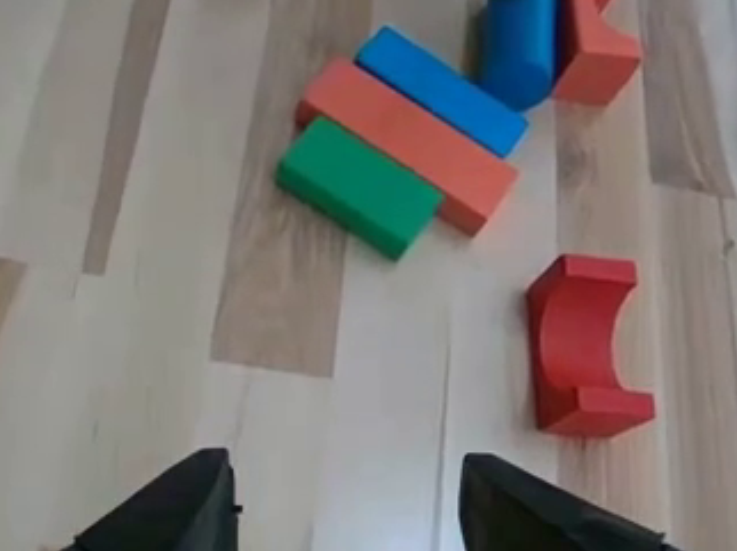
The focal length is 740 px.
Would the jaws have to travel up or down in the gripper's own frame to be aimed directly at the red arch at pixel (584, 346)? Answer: down
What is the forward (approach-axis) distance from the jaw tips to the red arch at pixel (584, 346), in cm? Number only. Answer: 16.5
